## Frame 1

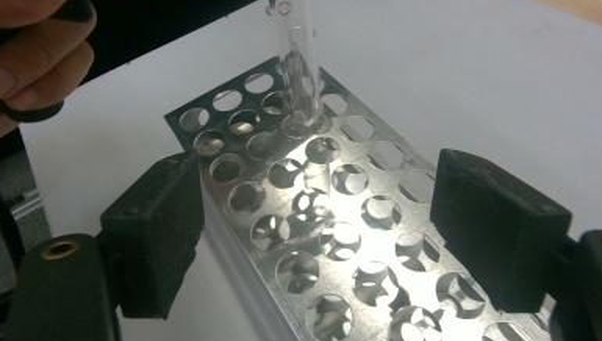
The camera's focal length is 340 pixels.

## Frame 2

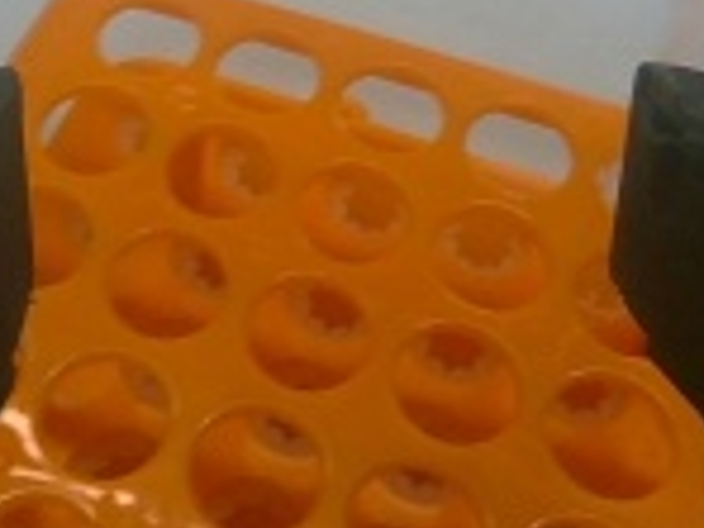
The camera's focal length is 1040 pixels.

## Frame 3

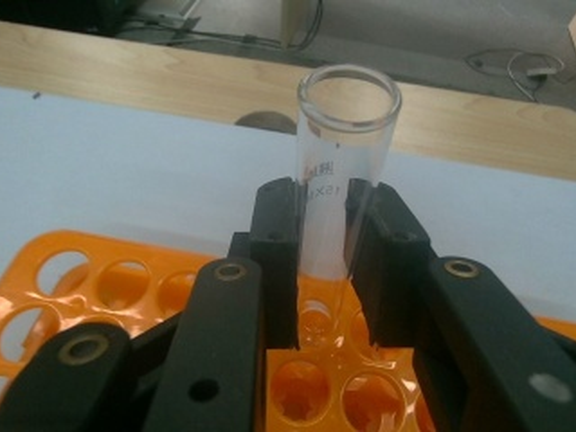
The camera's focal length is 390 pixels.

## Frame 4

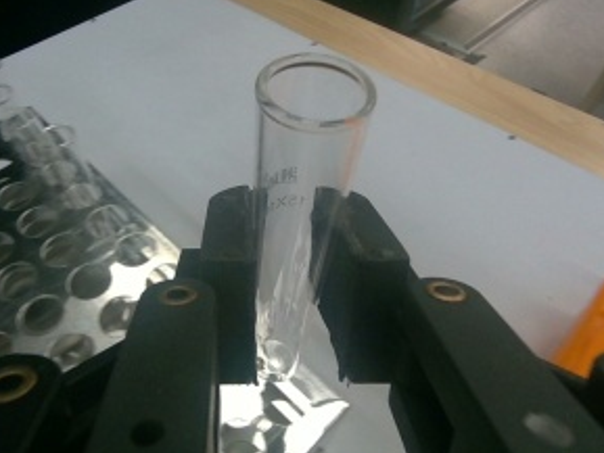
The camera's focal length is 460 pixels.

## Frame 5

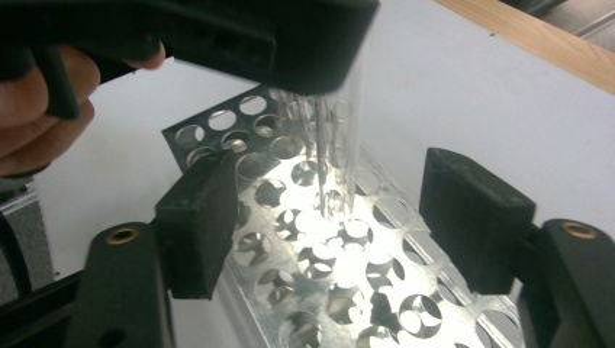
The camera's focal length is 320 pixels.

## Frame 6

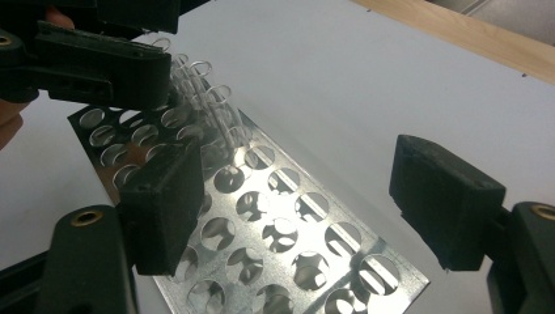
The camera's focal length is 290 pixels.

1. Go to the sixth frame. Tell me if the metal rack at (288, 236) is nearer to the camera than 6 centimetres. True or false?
False.
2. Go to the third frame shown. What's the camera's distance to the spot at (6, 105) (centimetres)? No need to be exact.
26 centimetres.
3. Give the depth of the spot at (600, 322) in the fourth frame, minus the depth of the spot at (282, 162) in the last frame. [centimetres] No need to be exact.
5 centimetres.
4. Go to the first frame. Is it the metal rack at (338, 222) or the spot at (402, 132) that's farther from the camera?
The spot at (402, 132).
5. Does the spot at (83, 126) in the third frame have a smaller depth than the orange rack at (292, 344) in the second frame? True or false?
False.
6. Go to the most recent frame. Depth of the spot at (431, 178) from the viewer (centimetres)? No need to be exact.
8 centimetres.
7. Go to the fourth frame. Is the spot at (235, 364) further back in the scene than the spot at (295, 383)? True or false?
False.
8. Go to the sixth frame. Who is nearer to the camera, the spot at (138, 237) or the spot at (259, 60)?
The spot at (138, 237).
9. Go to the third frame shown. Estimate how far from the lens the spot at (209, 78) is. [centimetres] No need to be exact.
32 centimetres.
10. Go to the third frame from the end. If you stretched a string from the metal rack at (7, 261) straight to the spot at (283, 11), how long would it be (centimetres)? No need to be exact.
44 centimetres.
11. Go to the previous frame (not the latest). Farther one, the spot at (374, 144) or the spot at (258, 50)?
The spot at (374, 144).
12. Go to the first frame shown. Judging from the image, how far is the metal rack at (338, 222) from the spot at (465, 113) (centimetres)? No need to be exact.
18 centimetres.
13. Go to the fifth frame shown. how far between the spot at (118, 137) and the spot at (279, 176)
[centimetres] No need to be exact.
21 centimetres.
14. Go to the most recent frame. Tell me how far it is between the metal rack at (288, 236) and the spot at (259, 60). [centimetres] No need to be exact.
26 centimetres.
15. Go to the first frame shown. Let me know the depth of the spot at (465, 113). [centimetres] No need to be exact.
28 centimetres.
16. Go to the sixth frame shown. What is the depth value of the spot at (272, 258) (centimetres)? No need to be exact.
14 centimetres.
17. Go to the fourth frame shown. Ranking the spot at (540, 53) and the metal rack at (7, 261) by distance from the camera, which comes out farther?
The spot at (540, 53).
